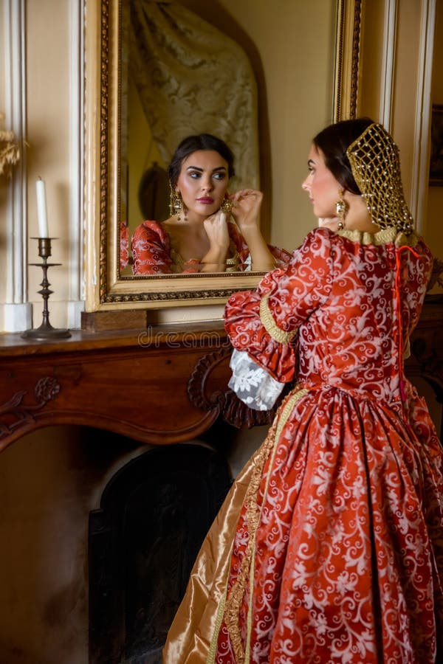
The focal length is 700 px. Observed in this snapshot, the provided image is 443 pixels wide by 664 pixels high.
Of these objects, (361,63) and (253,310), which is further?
(361,63)

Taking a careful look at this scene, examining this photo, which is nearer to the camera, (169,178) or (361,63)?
(169,178)

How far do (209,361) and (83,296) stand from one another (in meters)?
0.37

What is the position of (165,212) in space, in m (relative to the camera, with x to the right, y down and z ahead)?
(-0.15, -0.31, 1.83)

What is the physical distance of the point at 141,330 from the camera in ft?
5.87

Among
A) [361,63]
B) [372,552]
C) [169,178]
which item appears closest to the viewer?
[372,552]

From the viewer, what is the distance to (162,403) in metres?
1.78

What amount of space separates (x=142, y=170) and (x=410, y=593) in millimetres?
1194

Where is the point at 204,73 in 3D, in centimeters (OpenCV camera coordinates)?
(-5, -69, 187)

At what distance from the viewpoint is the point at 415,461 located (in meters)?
1.58

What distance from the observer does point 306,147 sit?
212 cm

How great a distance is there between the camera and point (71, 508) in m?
2.01

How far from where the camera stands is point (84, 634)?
2115 millimetres

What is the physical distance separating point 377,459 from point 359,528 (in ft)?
0.50

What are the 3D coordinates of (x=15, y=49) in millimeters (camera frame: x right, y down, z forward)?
(-469, -644, 1593)

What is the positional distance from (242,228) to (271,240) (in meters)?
0.11

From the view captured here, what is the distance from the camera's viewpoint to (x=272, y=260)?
6.90 ft

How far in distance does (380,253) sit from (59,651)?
1495mm

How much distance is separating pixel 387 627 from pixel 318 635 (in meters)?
0.15

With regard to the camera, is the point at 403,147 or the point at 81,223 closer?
the point at 81,223

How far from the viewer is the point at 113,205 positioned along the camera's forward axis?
5.71ft

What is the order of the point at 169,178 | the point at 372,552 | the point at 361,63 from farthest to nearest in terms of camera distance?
the point at 361,63 > the point at 169,178 > the point at 372,552

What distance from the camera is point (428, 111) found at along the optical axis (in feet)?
7.95
